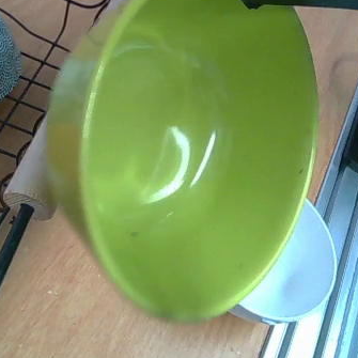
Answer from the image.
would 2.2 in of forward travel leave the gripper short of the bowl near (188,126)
yep

